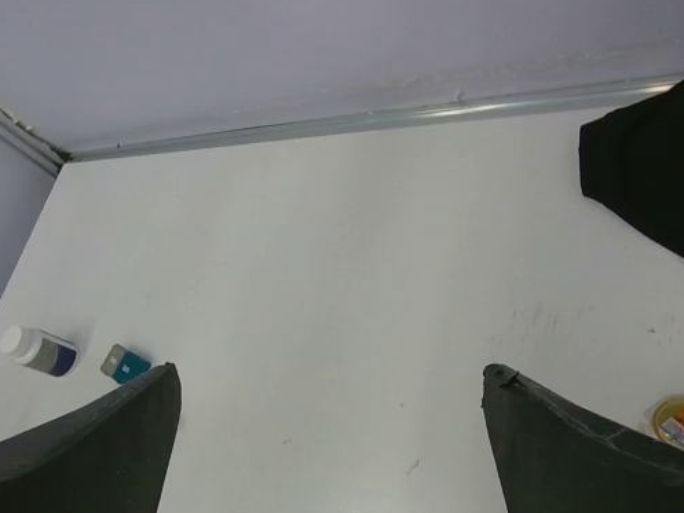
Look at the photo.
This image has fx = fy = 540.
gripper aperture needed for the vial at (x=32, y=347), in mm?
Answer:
49 millimeters
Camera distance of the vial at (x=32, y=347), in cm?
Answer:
67.4 centimeters
